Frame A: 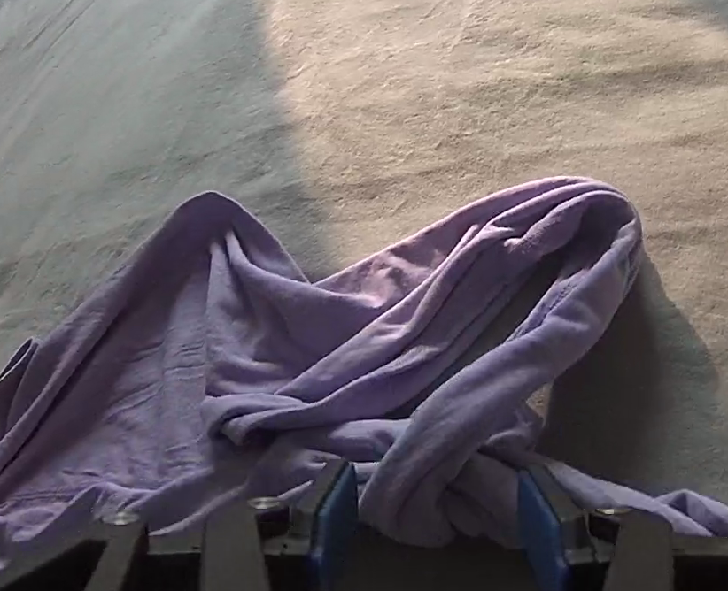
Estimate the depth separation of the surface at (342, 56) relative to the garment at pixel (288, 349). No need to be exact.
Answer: 15 cm.
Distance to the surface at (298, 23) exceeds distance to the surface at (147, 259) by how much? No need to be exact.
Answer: 15 cm.
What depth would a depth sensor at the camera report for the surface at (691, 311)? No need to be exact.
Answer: 23 cm.
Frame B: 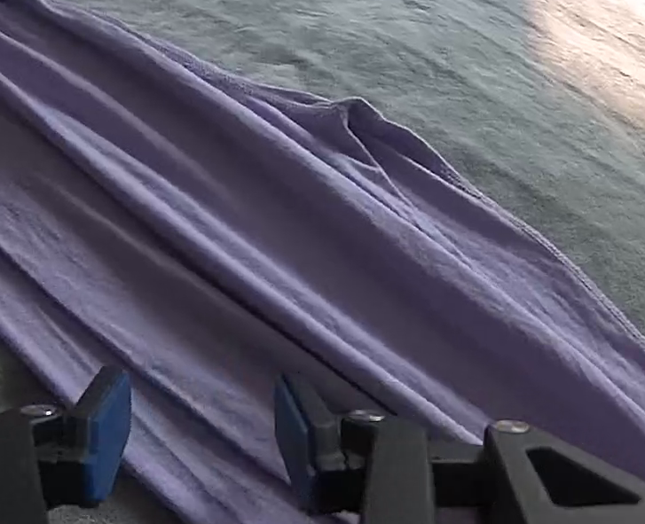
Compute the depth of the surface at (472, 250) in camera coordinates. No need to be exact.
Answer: 24 cm.
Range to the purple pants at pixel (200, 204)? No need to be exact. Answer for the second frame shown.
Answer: 23 cm.
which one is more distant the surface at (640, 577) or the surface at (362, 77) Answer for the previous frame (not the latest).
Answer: The surface at (362, 77).
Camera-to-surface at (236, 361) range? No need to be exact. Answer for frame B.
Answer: 19 cm.
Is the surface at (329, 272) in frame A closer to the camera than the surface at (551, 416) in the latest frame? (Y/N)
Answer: N.
